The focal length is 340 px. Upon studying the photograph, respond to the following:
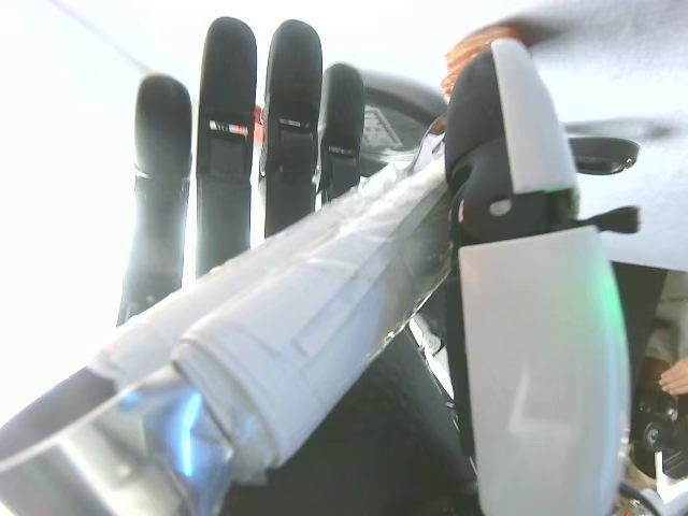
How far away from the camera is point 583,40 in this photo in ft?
0.555

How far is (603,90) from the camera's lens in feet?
0.653

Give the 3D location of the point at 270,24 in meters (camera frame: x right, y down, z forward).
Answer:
(-0.051, -0.170, 0.223)

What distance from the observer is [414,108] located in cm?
26.8

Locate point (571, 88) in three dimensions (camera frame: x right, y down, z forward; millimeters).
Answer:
(141, -118, 206)

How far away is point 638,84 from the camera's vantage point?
0.186m

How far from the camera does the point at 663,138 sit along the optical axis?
8.85 inches

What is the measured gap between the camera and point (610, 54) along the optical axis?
17.2 cm

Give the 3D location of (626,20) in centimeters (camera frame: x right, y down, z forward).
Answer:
(13.4, -12.2, 15.1)

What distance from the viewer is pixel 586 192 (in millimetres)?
342

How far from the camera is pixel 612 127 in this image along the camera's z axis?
0.229 meters

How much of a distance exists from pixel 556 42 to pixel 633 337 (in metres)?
0.885

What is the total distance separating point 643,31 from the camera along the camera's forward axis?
15.4 centimetres
